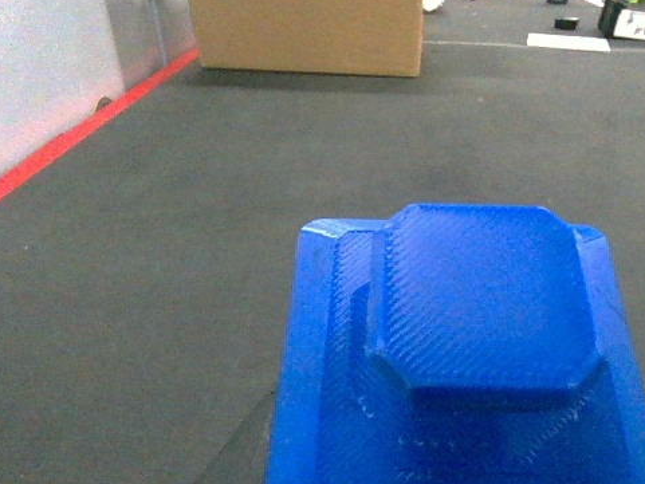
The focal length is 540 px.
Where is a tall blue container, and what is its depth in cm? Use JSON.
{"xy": [439, 409], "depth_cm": 6.0}
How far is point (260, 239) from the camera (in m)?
0.57
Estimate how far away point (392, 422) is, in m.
0.06
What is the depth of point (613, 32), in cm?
151.7
